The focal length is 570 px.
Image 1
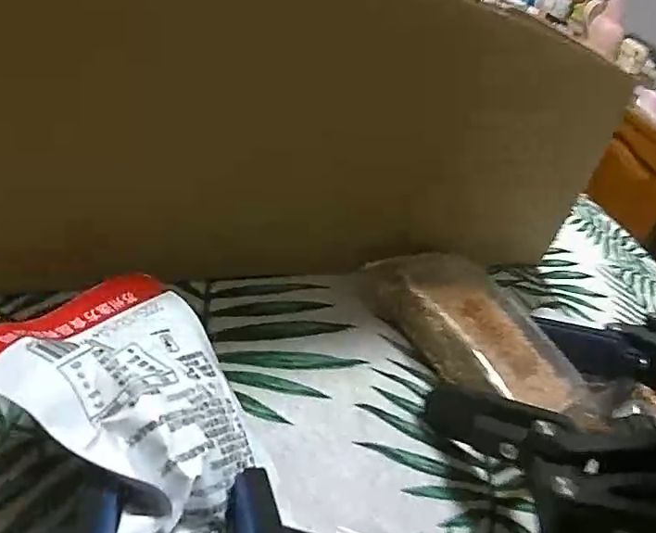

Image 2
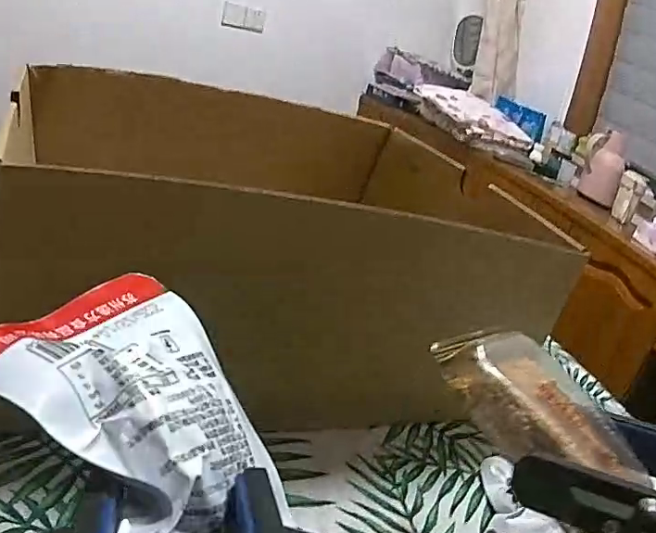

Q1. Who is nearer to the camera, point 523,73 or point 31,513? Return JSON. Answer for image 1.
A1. {"value": "point 31,513"}

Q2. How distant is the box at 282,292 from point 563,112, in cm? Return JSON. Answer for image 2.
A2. {"value_cm": 207.9}

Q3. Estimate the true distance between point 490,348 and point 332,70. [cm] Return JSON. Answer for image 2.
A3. {"value_cm": 224.6}

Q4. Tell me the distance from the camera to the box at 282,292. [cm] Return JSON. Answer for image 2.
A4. {"value_cm": 22.6}

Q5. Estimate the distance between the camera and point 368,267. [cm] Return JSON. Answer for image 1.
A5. {"value_cm": 24.6}

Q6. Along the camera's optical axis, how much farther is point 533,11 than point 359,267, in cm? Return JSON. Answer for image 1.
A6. {"value_cm": 146.5}

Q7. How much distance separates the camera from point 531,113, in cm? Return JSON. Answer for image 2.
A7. {"value_cm": 200.3}

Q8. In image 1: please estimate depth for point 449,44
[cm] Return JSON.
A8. {"value_cm": 18.2}

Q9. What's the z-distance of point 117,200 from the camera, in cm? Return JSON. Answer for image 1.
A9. {"value_cm": 16.7}

